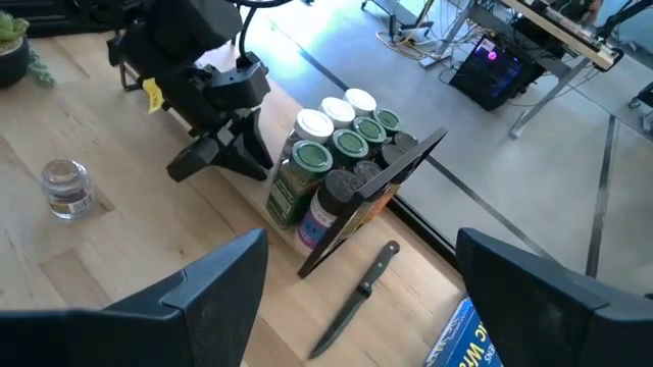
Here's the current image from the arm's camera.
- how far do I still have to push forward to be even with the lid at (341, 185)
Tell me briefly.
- Something like 0.208m.
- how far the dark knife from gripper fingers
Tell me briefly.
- Looks like 0.345m.
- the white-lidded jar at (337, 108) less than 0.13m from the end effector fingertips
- no
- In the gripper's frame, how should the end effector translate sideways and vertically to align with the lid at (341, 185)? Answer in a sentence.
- Move 0.003m to the left and 0.059m down.
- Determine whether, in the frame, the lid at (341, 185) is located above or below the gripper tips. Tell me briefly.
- In the frame, the lid at (341, 185) is above the gripper tips.
